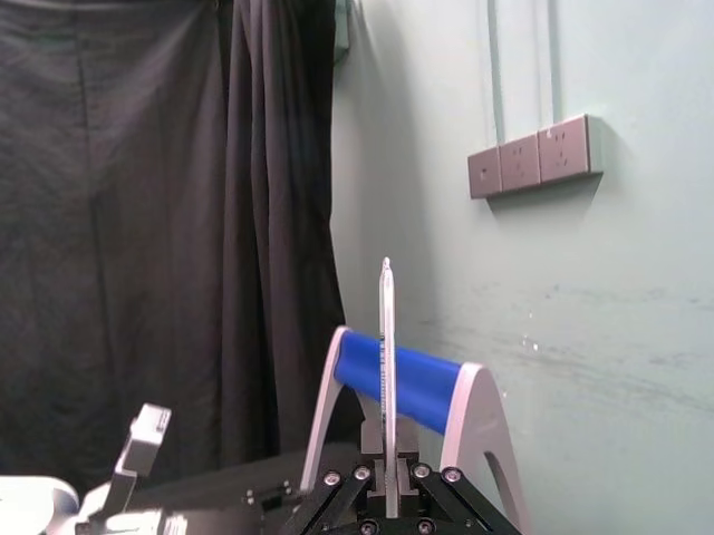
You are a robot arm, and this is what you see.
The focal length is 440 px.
Q: depth from camera for pixel x=203, y=243
I need it in millimeters. Just the number.
A: 1196
Q: what is distance of pixel x=324, y=388 to the camera
I need it in millimeters. Just the number.
A: 634
Q: From the camera, how far is pixel x=537, y=435 (millimeters)? Just the number.
A: 803
Q: which one is more distant pixel x=520, y=268 or pixel x=227, y=292
A: pixel x=227, y=292
Q: So is pixel x=228, y=185 further from the camera than 500 mm, would you say? Write 1 for yes and 0 for no.
A: 1
Q: how far away is pixel x=426, y=280 from the camera in this shot
I need it in millimeters. Just the number.
A: 1073
